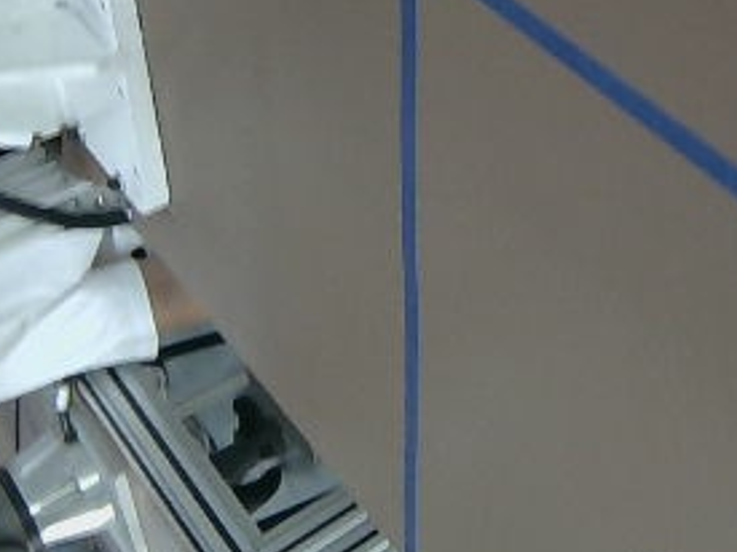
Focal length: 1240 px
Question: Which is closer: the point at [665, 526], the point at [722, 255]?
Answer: point at [722, 255]

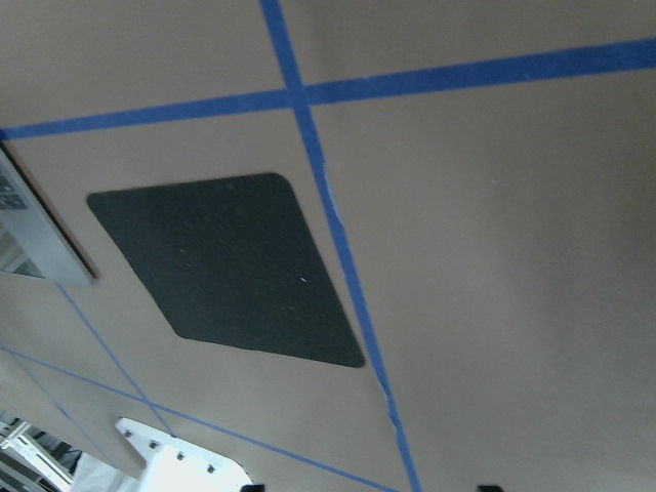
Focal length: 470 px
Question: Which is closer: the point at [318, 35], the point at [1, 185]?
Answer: point at [318, 35]

